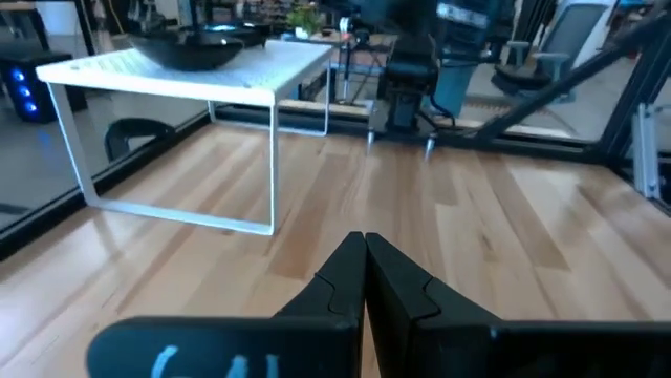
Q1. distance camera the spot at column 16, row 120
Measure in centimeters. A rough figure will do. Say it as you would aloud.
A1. two hundred eighty-seven centimetres

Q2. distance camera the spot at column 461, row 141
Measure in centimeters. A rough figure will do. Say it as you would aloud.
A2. sixty-one centimetres

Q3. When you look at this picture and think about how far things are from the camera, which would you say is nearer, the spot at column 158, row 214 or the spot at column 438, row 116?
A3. the spot at column 158, row 214

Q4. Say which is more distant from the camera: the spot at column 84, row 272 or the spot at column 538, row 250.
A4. the spot at column 538, row 250

